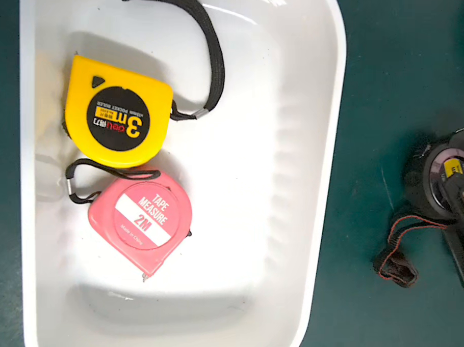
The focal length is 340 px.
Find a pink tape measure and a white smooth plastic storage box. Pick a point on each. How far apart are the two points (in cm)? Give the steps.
Pink tape measure: pixel (141, 209), depth ≈ 22.0 cm
White smooth plastic storage box: pixel (192, 335), depth ≈ 25.7 cm
Gap across the image ≈ 9.1 cm
Depth gap = 25.7 - 22.0 = 3.7 cm
Distance = sqrt(gap across the image^2 + depth gap^2) = sqrt(9.1^2 + 3.7^2) = 9.8 cm
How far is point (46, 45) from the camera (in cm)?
16.6
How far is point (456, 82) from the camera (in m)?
0.302
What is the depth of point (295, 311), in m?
0.229
